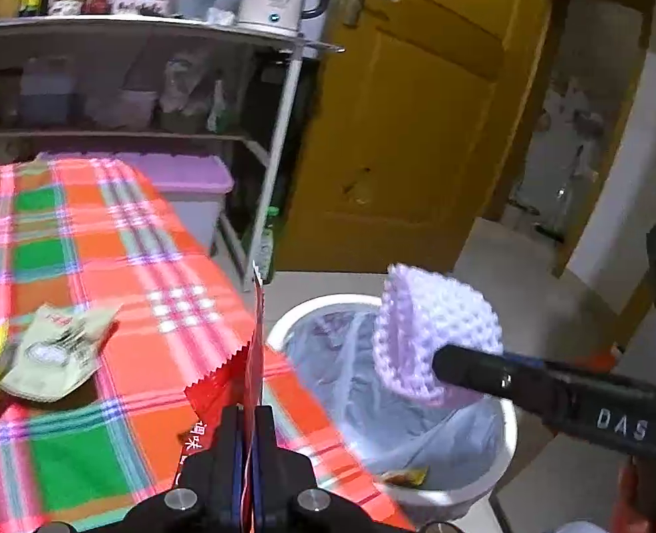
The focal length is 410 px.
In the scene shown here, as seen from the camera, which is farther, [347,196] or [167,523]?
[347,196]

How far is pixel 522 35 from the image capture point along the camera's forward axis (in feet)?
3.944

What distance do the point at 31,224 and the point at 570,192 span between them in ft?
12.614

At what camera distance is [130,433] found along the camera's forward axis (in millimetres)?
173

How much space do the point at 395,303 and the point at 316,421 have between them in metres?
0.086

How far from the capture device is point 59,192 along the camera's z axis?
13.99 inches

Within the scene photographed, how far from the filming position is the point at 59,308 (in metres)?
0.226

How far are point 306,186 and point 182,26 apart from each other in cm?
59.6

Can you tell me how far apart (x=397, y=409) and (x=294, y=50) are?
793 millimetres

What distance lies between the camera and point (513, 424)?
13.09 inches

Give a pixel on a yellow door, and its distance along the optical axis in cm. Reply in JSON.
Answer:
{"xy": [429, 43], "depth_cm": 110.0}

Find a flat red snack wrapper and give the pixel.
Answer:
[248,364]

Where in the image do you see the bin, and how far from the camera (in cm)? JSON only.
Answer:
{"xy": [489, 484], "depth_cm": 26.7}

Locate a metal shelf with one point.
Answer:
[95, 37]

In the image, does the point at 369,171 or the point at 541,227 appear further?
the point at 541,227

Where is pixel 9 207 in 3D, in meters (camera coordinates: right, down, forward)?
(-0.306, -0.068, 0.311)

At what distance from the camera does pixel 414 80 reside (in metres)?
1.155

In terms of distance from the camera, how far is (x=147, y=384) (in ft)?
0.666

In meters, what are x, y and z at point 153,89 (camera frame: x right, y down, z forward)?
(-0.503, -0.558, 1.090)

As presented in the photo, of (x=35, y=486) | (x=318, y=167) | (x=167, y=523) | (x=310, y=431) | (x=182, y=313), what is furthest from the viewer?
(x=318, y=167)

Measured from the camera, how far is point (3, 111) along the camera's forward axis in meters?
0.847

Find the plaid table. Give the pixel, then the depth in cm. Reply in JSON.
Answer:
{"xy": [55, 244], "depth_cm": 28.5}

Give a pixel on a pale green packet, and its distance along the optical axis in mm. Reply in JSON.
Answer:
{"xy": [58, 350], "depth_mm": 186}
